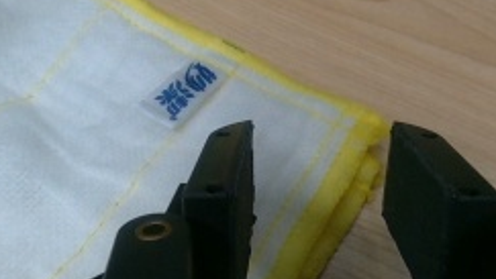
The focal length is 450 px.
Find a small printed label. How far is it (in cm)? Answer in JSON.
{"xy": [188, 86], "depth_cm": 13.3}
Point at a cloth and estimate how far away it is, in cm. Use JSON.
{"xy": [29, 125], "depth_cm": 12.7}
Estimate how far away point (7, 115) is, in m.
0.128
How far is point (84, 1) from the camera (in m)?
0.145
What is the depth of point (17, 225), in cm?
11.3
